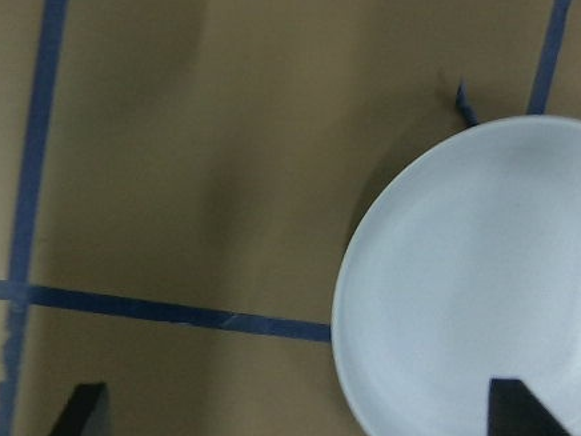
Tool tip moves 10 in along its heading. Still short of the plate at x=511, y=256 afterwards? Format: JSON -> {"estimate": false}
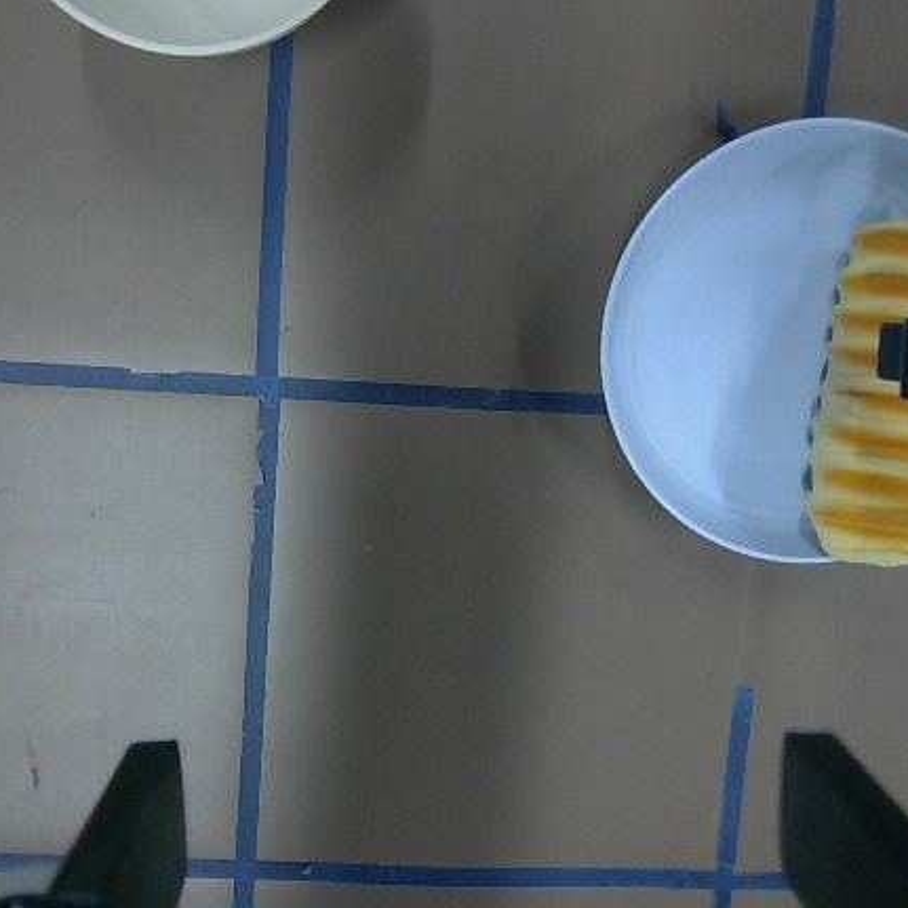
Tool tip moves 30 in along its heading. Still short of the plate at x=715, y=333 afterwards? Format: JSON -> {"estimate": false}
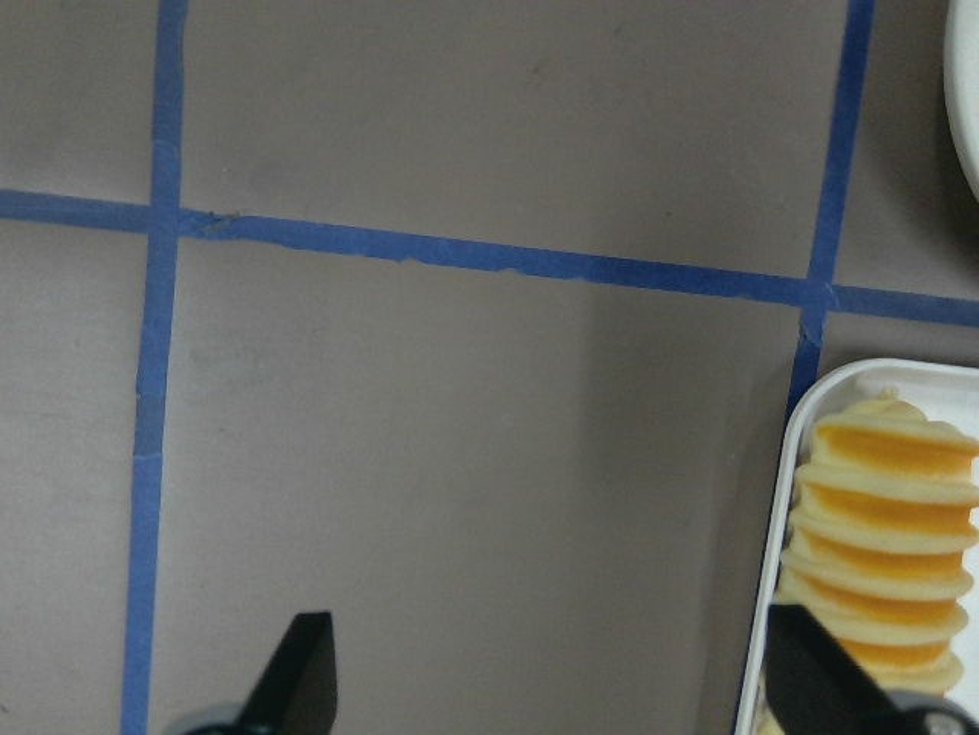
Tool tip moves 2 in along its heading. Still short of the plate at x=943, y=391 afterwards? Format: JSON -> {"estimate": true}
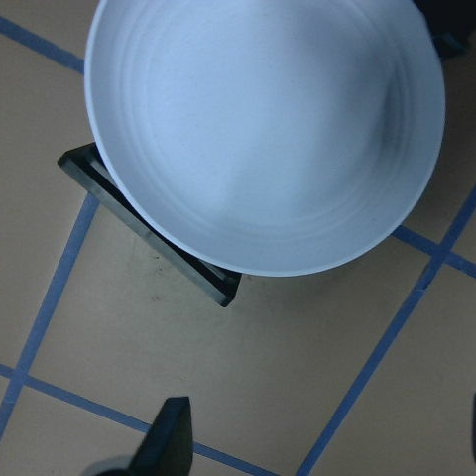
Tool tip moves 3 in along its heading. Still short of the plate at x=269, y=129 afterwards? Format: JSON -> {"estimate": true}
